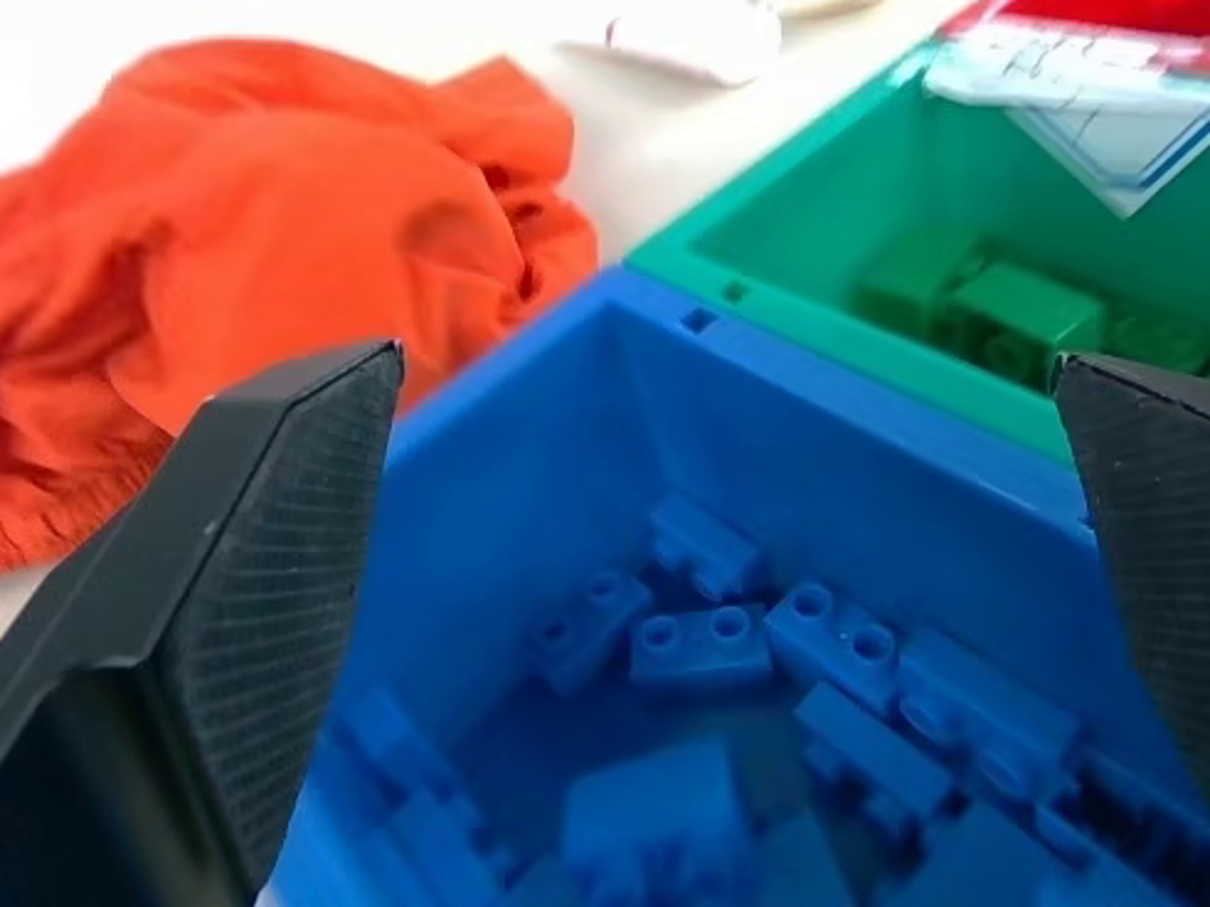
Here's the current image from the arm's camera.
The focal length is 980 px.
For my lab report, what is the width of the blue block seen at (698,649)? Answer in cm. Leave out the unit.
Answer:
1.6
At what distance from the camera does the paper label seen at (1124,124) appear? Answer in cm. Leave out the unit.
Answer:
23.9
What's the distance from my viewpoint to the blue block seen at (698,649)? Answer in cm. Leave out the unit.
Answer:
20.8
Please estimate the real-world length of the blue block seen at (698,649), taking its longest visible dimension. Answer in cm. Leave out the unit.
Answer:
3.0
